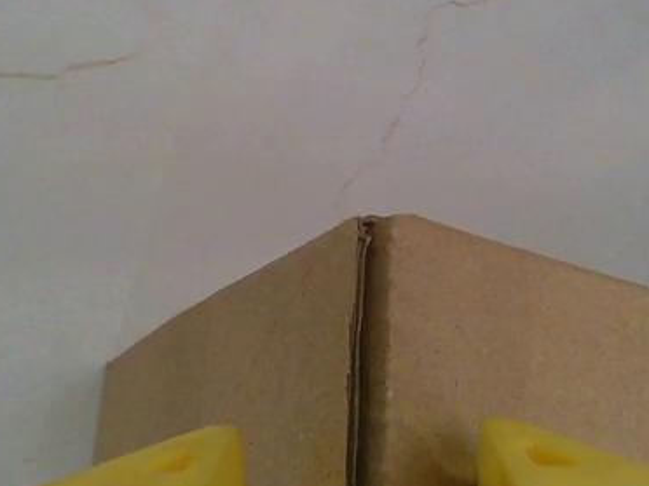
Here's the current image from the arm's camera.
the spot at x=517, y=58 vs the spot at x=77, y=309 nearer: spot at x=77, y=309
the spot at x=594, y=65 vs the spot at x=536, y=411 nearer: spot at x=536, y=411
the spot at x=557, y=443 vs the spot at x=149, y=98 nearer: spot at x=557, y=443
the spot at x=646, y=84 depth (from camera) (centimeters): 43.7
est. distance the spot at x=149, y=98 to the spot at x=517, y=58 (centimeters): 21.7
